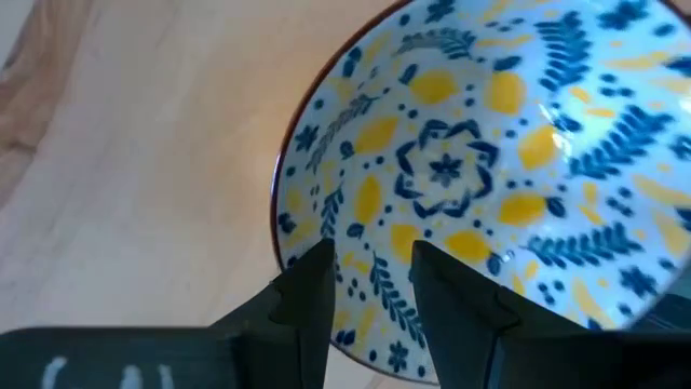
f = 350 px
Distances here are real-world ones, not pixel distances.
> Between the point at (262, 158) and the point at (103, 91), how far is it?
54 millimeters or so.
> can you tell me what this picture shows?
a white bowl with blue and yellow floral patterns sits on a light wooden-looking surface, with dark gripper fingers reaching in from the bottom.
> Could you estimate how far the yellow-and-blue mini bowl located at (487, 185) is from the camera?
Looks like 145 millimeters.
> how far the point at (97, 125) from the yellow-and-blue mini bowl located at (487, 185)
144 millimeters or so.
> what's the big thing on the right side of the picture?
a patterned bowl
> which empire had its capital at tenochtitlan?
the aztec empire had its capital there.
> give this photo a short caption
gripper over a floral bowl
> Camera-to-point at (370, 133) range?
Depth: 127 millimeters.
